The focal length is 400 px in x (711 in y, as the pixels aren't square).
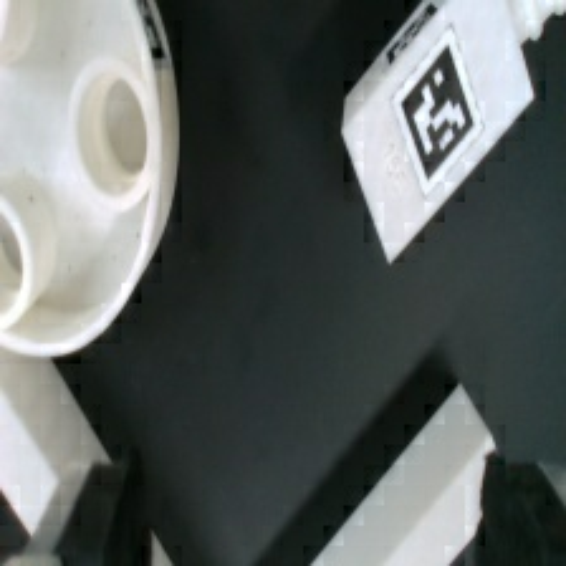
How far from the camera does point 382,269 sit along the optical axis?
0.628 ft

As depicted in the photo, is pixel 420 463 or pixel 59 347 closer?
pixel 59 347

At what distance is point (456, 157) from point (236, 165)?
0.301 ft

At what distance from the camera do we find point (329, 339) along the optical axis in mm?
196

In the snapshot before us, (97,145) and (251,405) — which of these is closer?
(97,145)

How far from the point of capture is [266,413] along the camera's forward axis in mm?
201

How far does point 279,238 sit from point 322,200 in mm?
22

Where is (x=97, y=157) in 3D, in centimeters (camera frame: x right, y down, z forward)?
(-7.4, -2.7, 15.7)

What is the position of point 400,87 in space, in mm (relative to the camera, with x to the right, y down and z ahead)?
(41, -39, 146)

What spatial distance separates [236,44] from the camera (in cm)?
17.3

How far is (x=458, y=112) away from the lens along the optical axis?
147mm

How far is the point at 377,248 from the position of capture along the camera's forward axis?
0.19 meters

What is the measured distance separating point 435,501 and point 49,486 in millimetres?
168

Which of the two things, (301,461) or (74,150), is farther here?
(301,461)

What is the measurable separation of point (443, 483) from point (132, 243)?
5.92 inches

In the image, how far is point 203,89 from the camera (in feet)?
0.57

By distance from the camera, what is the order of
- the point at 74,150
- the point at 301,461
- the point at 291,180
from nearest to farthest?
the point at 74,150 < the point at 291,180 < the point at 301,461

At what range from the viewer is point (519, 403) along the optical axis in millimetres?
207

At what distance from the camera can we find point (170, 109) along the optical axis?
0.16 meters

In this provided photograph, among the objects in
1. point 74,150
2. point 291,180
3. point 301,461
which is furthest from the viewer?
point 301,461

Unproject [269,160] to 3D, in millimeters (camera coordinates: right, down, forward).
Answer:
(-8, -30, 181)

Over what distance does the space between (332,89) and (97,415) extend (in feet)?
0.47

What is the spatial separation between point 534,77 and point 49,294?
0.728 ft
